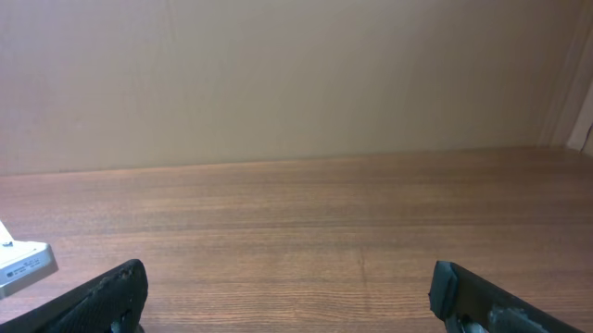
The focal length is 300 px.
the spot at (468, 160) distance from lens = 58cm
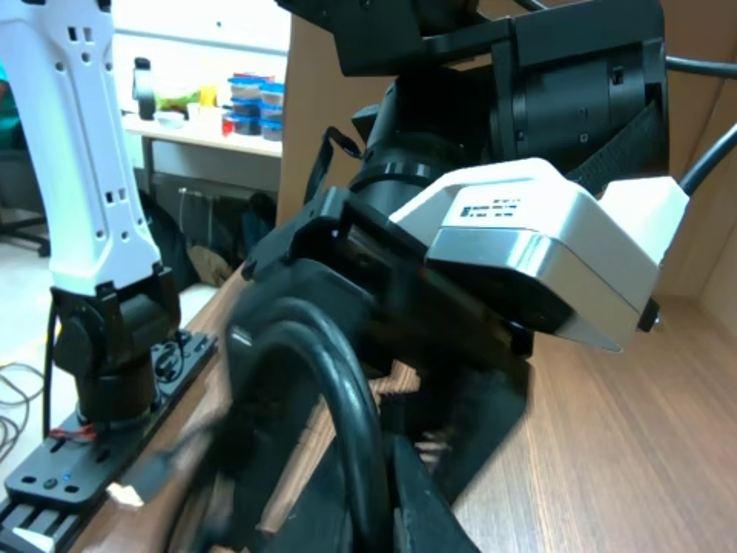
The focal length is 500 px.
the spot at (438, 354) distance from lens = 17cm
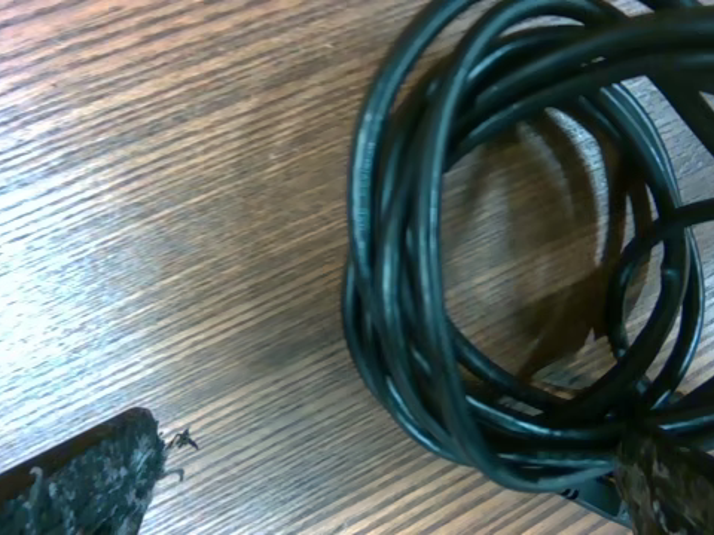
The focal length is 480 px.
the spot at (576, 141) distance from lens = 13cm
